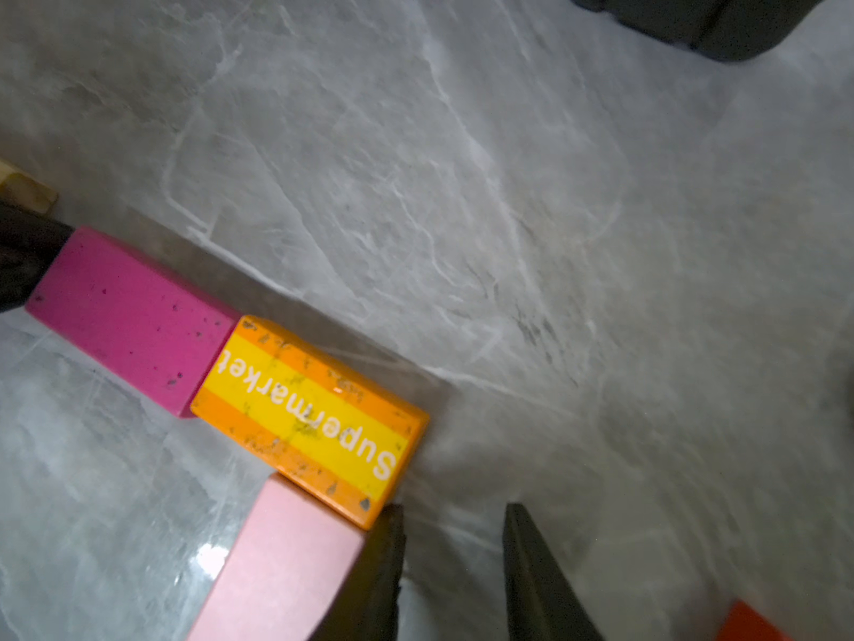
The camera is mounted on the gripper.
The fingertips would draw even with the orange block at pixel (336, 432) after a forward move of 0.8 cm.
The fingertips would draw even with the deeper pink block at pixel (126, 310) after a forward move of 2.9 cm.
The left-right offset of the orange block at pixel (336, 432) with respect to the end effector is 3.0 cm to the left.
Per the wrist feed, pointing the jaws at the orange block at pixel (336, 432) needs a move up.
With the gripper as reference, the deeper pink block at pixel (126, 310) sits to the left.
